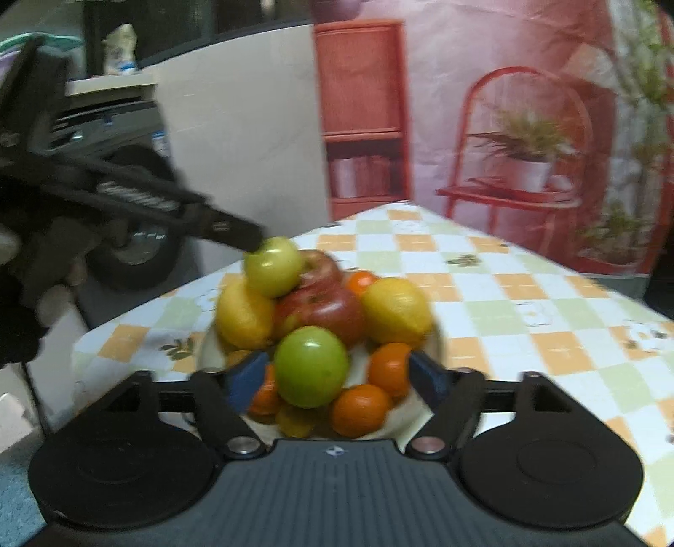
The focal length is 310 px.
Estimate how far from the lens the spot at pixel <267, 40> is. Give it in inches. 33.0 in.
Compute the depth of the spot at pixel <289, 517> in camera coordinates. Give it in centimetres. 3.9 cm.
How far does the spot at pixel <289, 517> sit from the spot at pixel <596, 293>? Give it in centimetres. 42.5 cm.
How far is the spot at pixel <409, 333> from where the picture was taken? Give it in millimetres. 222 mm.
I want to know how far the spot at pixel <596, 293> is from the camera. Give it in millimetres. 297 mm.
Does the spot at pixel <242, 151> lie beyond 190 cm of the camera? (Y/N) N.
